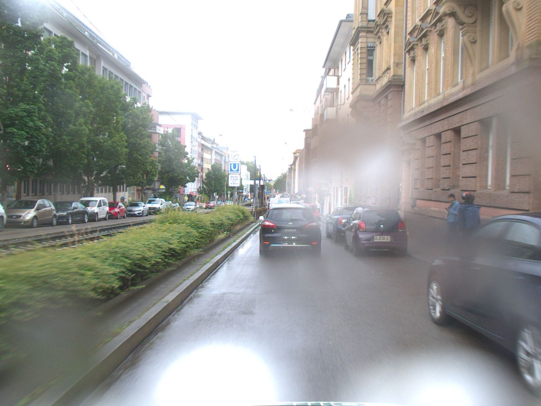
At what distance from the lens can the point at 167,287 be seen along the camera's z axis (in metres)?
8.94

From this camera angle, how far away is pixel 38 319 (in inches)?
179

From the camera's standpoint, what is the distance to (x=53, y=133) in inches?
1565

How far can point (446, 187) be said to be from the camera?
62.3 feet

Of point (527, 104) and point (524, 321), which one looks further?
point (527, 104)

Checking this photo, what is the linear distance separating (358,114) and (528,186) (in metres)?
24.6

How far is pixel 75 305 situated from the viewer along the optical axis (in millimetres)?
5470

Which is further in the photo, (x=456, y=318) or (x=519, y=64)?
(x=519, y=64)

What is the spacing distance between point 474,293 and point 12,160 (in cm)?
3220

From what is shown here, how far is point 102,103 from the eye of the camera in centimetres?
4745

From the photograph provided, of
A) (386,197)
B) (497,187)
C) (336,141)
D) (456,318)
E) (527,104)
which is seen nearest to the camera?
(456,318)

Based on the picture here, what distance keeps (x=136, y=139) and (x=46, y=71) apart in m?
19.6

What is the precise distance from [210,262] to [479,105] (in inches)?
363

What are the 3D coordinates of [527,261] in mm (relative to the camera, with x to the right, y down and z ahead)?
(2301, 499, 4799)

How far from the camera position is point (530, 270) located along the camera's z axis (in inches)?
183

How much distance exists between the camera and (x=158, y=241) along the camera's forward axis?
942 centimetres

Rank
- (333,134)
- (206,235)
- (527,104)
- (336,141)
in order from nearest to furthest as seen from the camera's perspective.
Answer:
(527,104)
(206,235)
(336,141)
(333,134)

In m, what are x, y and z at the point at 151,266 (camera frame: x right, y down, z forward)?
(-1.78, 0.90, 8.25)

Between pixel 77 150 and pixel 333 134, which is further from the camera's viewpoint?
pixel 333 134

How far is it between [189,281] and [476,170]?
10.1 meters

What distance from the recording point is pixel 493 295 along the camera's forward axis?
5405mm

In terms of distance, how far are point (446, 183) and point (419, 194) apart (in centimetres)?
364

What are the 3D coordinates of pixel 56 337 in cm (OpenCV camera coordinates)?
(-194, 116, 505)
